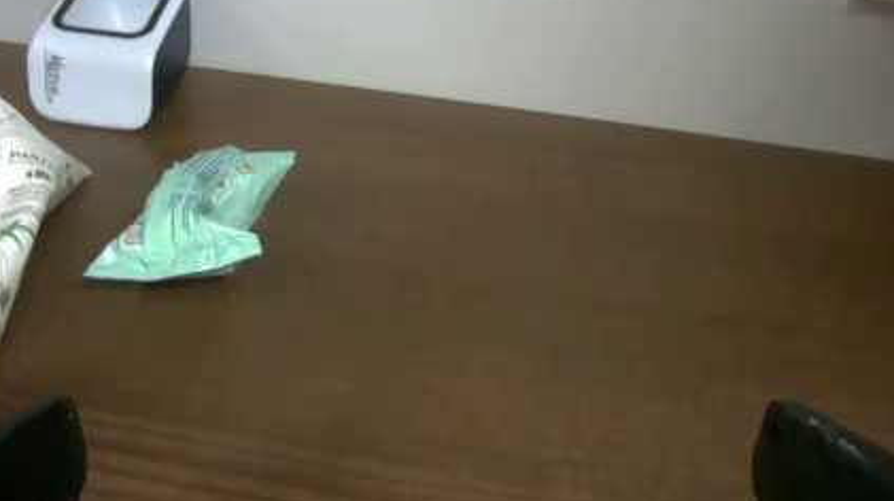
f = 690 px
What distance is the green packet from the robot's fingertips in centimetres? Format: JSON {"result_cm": 28.0}
